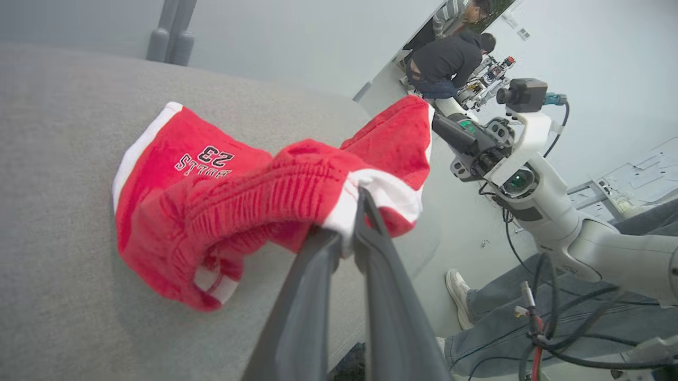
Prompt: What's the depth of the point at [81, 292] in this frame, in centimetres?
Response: 19.9 cm.

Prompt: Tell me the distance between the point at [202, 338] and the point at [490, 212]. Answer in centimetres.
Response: My estimate is 248.2 cm.

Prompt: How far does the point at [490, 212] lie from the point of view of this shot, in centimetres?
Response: Looks like 224.3 cm.

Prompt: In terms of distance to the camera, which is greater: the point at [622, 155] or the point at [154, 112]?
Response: I think the point at [622, 155].

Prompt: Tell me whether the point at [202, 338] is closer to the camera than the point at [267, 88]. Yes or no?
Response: Yes

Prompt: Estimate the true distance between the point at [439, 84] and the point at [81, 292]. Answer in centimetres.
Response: The distance is about 281.6 cm.

